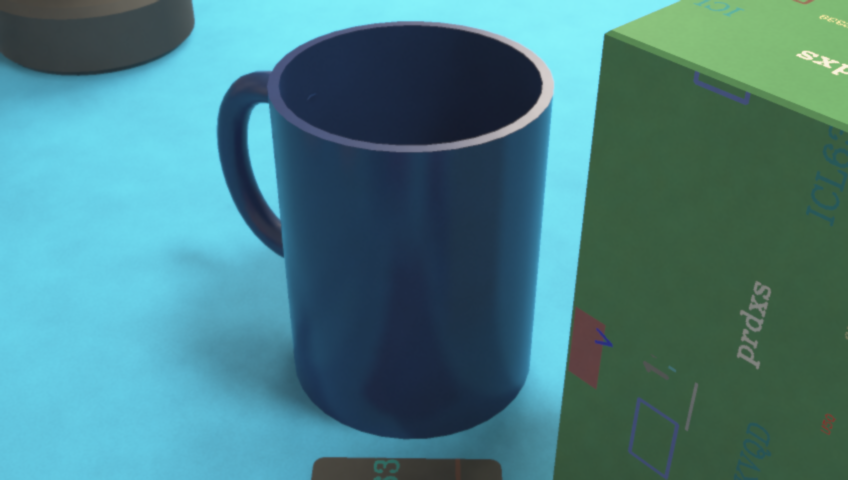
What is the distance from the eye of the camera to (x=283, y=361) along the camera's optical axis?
322 mm

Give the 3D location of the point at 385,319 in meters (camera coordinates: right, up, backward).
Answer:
(-0.010, -0.021, -0.269)

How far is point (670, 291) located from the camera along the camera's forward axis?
19.1cm

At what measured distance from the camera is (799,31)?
0.177 metres

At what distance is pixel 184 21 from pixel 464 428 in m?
0.301

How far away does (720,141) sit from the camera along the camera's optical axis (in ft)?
0.551

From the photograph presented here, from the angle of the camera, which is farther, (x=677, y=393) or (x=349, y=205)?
(x=349, y=205)

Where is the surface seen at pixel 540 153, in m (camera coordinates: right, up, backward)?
(0.031, 0.023, -0.262)

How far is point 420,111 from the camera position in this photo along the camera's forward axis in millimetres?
314

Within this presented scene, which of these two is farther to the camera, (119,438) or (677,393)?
(119,438)

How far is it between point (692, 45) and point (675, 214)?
0.100 feet

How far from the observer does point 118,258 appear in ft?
1.204

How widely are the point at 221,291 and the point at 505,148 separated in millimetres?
145

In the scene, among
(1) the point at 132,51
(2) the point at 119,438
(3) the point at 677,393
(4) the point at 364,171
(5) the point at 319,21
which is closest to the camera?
(3) the point at 677,393

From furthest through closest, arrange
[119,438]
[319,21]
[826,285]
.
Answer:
1. [319,21]
2. [119,438]
3. [826,285]

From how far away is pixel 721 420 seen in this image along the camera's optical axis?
0.194m

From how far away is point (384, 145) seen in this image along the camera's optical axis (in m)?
0.240

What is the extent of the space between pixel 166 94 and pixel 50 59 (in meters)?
0.061

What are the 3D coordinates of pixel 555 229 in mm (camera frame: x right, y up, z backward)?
(50, 4, -383)

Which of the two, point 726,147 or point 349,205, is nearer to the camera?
point 726,147

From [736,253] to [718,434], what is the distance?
42 millimetres

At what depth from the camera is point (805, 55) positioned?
0.169 meters

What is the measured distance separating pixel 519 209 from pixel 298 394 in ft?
0.320
